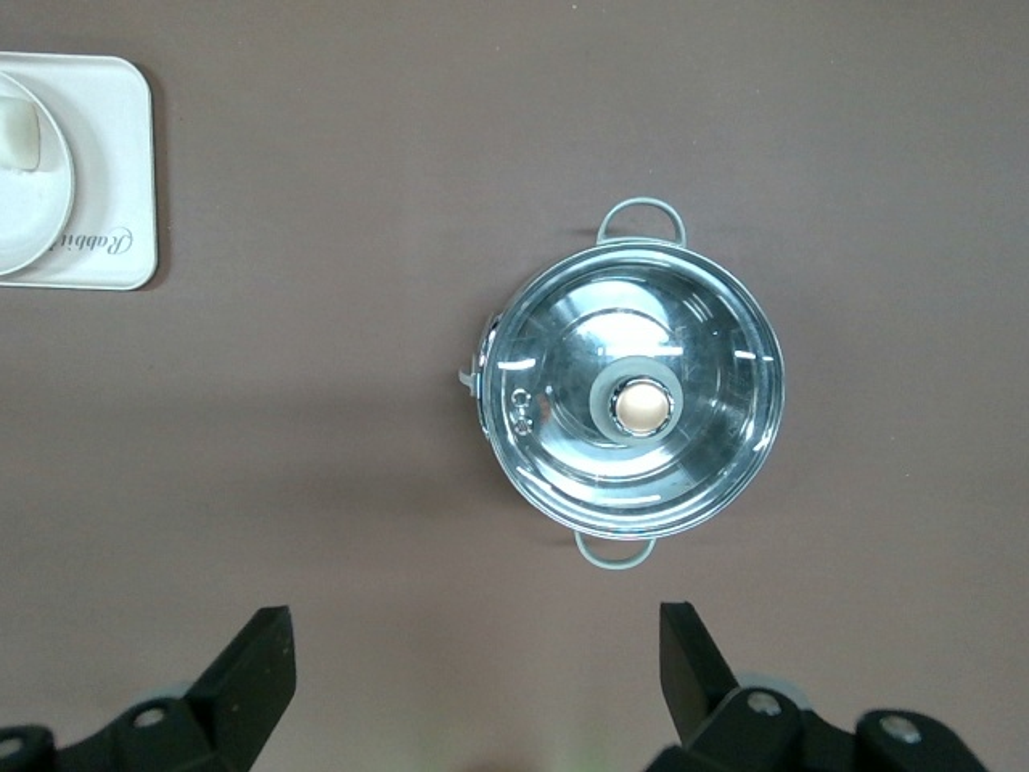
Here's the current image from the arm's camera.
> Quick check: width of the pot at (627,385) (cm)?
23.9 cm
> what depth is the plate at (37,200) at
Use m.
0.616 m
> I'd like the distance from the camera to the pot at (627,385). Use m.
0.450 m
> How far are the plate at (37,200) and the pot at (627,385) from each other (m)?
0.612 m
